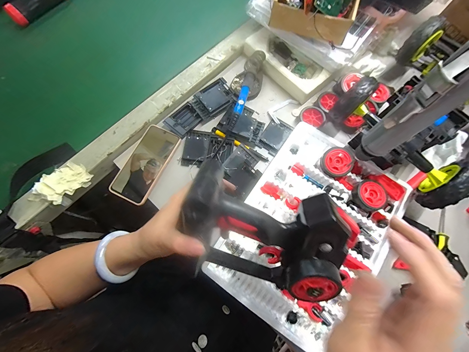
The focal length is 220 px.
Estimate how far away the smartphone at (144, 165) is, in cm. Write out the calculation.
Opposite edges: (166, 130), (124, 199)
True span across the line of sight ≈ 16.6 cm
Apparent span = sqrt((166 - 124)^2 + (199 - 130)^2) = 81 px
Distance = focal length * true span / apparent span = 220 * 16.6 / 81 = 45.1 cm
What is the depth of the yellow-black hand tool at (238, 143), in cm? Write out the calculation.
Opposite edges: (212, 131), (268, 162)
True span across the line of sight ≈ 13.7 cm
Apparent span = sqrt((268 - 212)^2 + (162 - 131)^2) = 64 px
Distance = focal length * true span / apparent span = 220 * 13.7 / 64 = 47.1 cm
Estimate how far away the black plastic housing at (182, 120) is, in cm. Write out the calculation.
Opposite edges: (169, 131), (196, 110)
True span across the line of sight ≈ 7.3 cm
Apparent span = sqrt((196 - 169)^2 + (131 - 110)^2) = 34 px
Distance = focal length * true span / apparent span = 220 * 7.3 / 34 = 47.2 cm
